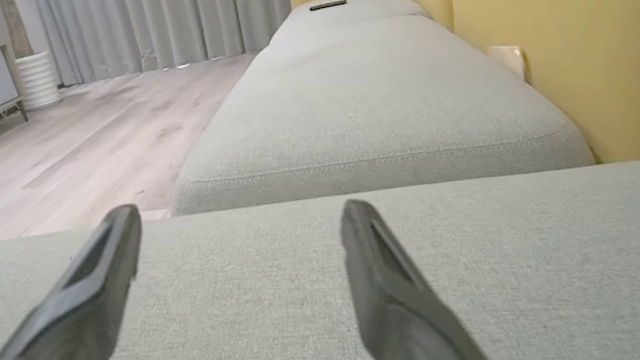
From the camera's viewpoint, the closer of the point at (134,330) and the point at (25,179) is the point at (134,330).
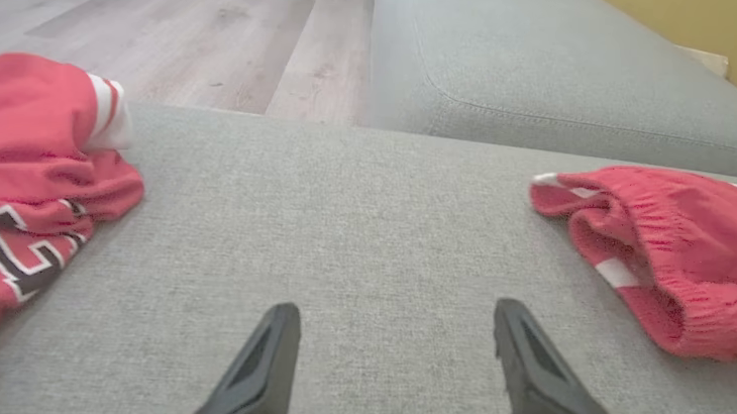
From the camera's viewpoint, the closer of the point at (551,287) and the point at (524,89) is the point at (551,287).
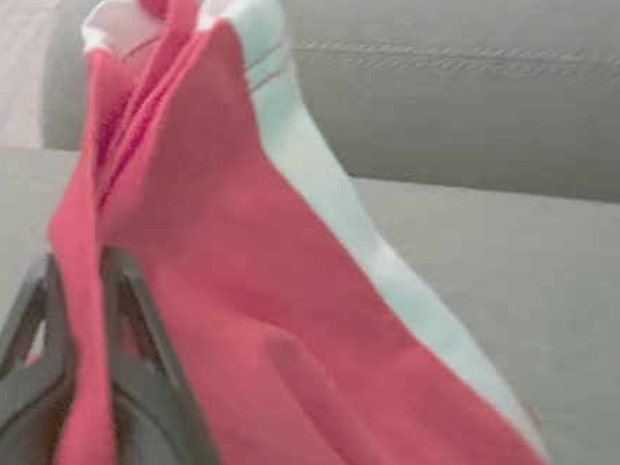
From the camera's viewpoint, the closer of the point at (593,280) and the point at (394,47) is the point at (593,280).
